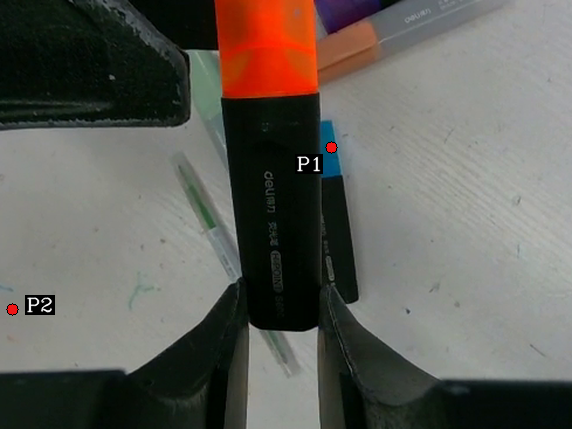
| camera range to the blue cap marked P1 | 260 millimeters |
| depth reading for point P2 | 329 millimeters |
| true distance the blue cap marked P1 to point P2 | 256 millimeters |
